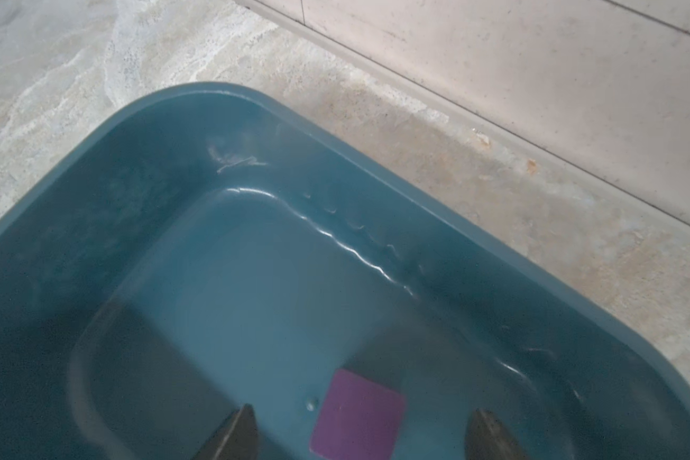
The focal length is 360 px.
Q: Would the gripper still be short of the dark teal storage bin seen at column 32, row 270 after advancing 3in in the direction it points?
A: No.
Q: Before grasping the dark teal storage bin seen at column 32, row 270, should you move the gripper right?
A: No.
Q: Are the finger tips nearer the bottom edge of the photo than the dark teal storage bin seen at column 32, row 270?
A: Yes.
